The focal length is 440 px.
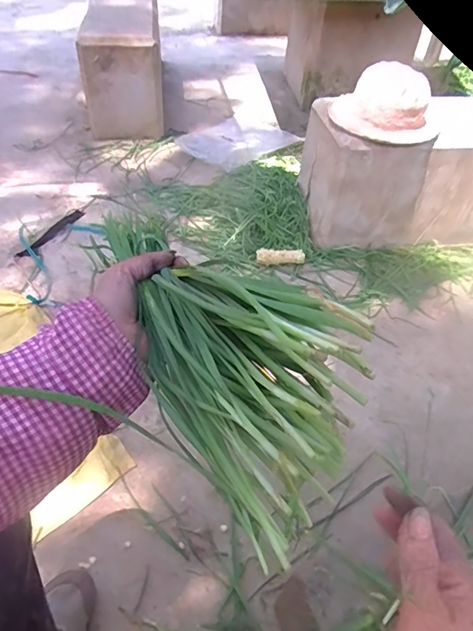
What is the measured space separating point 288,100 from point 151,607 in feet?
7.057

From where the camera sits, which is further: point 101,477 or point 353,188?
point 353,188

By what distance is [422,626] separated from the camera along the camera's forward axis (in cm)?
24.7

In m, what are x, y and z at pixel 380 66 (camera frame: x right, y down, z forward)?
(0.337, -0.580, 1.039)

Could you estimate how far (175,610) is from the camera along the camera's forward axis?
24.92 inches

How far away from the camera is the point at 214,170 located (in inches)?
62.15

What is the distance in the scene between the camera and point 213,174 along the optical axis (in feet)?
5.136

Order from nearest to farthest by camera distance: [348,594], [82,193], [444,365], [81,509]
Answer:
[348,594], [81,509], [444,365], [82,193]

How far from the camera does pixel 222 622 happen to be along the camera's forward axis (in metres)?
0.630

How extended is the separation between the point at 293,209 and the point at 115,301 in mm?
980

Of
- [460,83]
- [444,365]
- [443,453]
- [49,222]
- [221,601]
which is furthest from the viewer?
[460,83]

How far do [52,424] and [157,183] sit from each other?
1328 millimetres

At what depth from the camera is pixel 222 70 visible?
232.4 centimetres

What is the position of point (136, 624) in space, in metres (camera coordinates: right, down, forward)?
(-0.139, 0.429, 0.619)

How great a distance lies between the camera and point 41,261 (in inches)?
46.60

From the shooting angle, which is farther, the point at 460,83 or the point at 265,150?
the point at 460,83

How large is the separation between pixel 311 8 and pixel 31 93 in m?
1.372

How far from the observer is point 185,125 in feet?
6.825

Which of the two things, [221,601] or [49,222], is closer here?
[221,601]

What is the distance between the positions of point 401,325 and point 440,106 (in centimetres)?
58.9

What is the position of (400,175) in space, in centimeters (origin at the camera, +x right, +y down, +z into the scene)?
(40.2, -34.2, 108.9)

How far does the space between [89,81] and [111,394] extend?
1.590m

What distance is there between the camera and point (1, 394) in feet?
0.977
